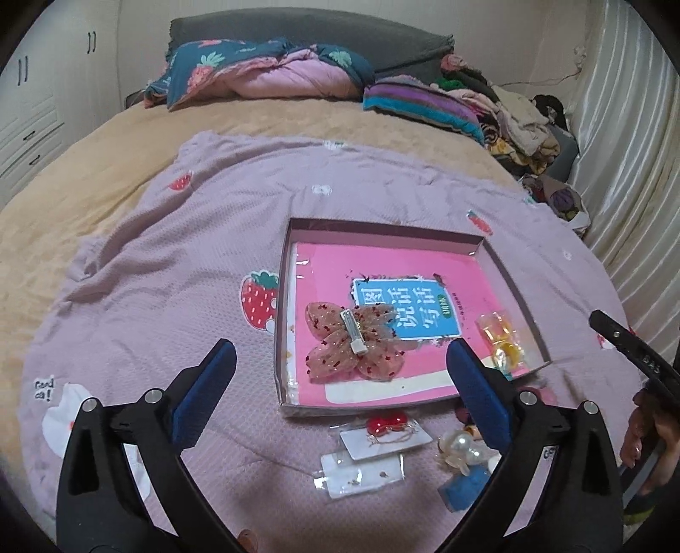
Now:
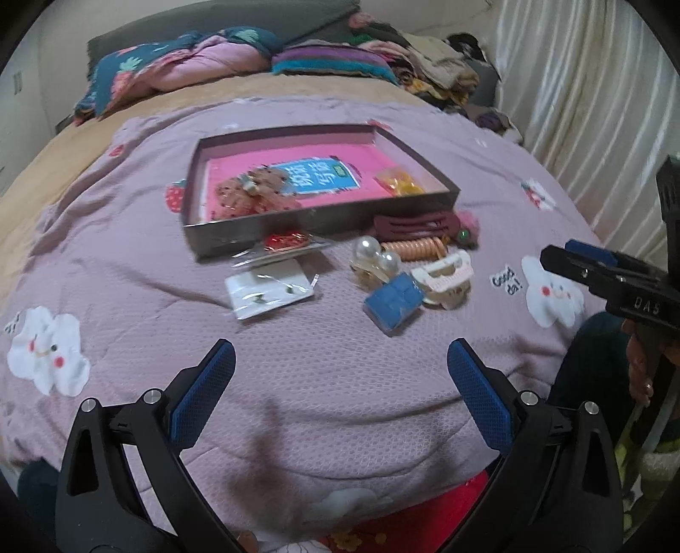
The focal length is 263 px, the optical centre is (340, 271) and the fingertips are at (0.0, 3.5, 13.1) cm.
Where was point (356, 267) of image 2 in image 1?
[446, 457]
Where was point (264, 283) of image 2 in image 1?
[358, 465]
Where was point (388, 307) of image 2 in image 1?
[461, 498]
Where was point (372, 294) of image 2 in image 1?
[450, 480]
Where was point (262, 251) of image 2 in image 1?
[364, 435]
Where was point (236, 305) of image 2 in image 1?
[329, 484]
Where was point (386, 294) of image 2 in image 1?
[462, 486]
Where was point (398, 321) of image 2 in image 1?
[463, 507]
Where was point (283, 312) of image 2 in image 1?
[373, 492]
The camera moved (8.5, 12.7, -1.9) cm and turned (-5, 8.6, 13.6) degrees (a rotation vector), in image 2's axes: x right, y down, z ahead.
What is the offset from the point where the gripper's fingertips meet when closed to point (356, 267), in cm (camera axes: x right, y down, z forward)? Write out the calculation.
In image 1: (446, 457)
Lens distortion: too large to triangulate
Estimated depth ≈ 21.8 cm
Right of the camera = (x - centre x) * depth / focal length = (356 - 340) * 21.8 / 263 = 1.3 cm
Down from the camera = (y - centre y) * depth / focal length = (267 - 271) * 21.8 / 263 = -0.3 cm
From the fingertips = (right, down, depth) - fingertips = (1.3, -0.3, 21.8) - (0.0, 3.5, 13.1) = (1.3, -3.8, 8.7) cm
Between the fingers? no
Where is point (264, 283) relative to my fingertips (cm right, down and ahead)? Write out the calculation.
In image 1: (358, 465)
Lens distortion: too large to triangulate
Estimated depth ≈ 20.4 cm
Right of the camera ≈ -6.1 cm
Down from the camera ≈ 1.0 cm
From the fingertips = (right, down, depth) - fingertips = (-6.1, 1.0, 20.4) - (0.0, 3.5, 13.1) = (-6.1, -2.5, 7.3) cm
Between the fingers? no
